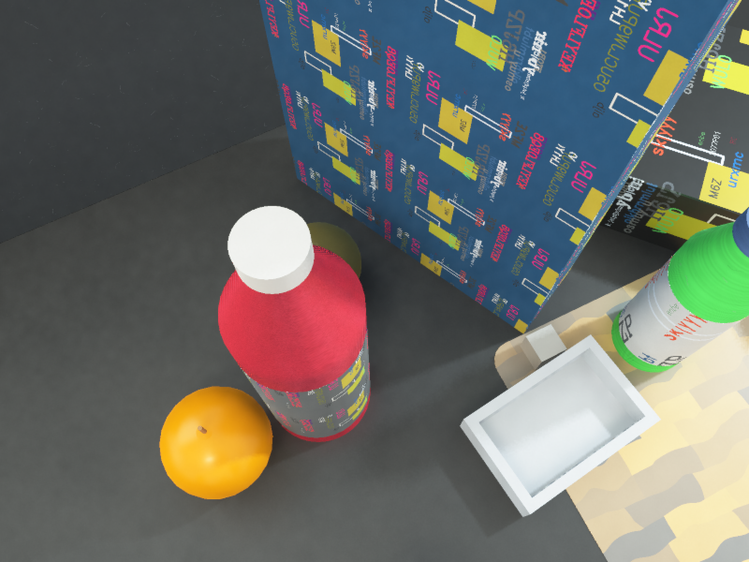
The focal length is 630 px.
Seen from the camera, the bottle at 296,325 lies at a depth of 255 millimetres.
Measured from the camera, the farther of point 481,127 and the tray at 558,424 is the tray at 558,424.
Between point 460,155 and point 657,177, the lens is nearest to point 460,155.
The camera is separated from the block at 542,347 by 414 millimetres.
Point 644,456 sits 403 millimetres from the camera.
The distance separating the tray at 558,424 and the block at 542,347 is roughly 51 millimetres.
Point 578,420 sits 410 millimetres from the camera.
The estimated depth of point 669,368 from the camera is 425 millimetres.
